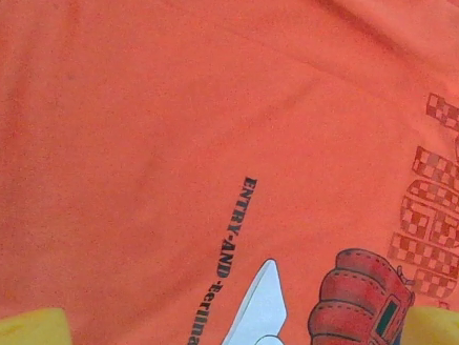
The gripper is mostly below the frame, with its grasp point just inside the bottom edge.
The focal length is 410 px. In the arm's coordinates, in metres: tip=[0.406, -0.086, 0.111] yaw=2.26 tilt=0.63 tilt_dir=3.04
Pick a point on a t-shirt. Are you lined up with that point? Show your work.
T-shirt: at (232, 141)
Spot straight below the gripper: (135, 254)
Offset right in the picture ≈ 0.044 m
Offset up in the picture ≈ 0.048 m
Picture right, in the arm's axes = (cos(yaw), sin(yaw)) = (cos(2.26), sin(2.26)) = (-0.636, 0.772)
Picture up, in the arm's axes = (-sin(yaw), cos(yaw)) = (-0.772, -0.636)
Move = offset right × picture right + offset up × picture up = 0.044 × (-0.636, 0.772) + 0.048 × (-0.772, -0.636) = (-0.065, 0.003) m
Target = tip + move = (0.406, -0.086) + (-0.065, 0.003) = (0.341, -0.083) m
Distance to move = √((-0.065)² + 0.003²) = 0.065 m
Lined up (within 0.02 m)? 0.065 ≥ 0.02, so no
